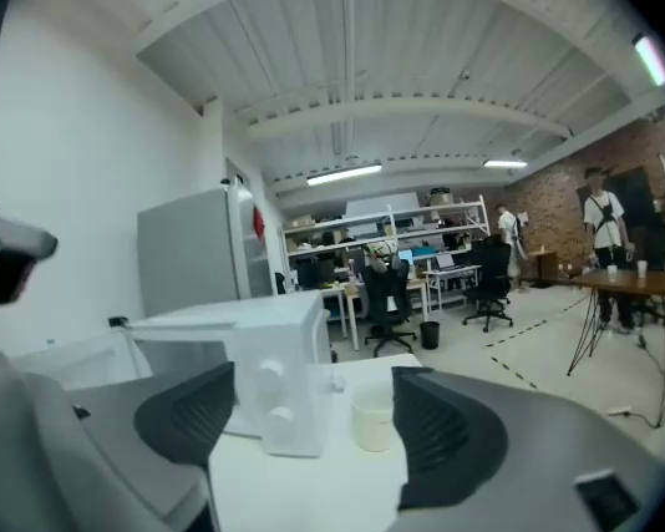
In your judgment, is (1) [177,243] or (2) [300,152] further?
(2) [300,152]

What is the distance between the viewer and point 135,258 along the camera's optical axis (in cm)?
67.2

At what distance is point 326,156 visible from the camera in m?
3.218

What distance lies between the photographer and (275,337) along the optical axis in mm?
225

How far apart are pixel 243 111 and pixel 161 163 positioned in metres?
1.343

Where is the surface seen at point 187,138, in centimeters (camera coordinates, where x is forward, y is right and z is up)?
(116.6, -119.1, 111.3)

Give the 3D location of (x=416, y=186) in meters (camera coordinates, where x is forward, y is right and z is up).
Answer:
(4.079, 1.950, 1.832)

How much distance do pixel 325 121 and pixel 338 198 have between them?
2260 mm

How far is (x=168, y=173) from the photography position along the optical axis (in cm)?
96.3

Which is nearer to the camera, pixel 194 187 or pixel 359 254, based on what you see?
pixel 194 187

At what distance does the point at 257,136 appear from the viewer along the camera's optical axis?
199.9 centimetres

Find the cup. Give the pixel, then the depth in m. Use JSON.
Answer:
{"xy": [372, 421], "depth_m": 0.246}

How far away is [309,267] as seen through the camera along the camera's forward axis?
126.51 inches

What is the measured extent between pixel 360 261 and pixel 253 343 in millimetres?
2846

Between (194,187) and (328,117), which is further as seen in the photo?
(328,117)

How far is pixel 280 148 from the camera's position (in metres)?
2.724

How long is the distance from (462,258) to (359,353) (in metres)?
2.957

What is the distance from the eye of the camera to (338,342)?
2617 mm
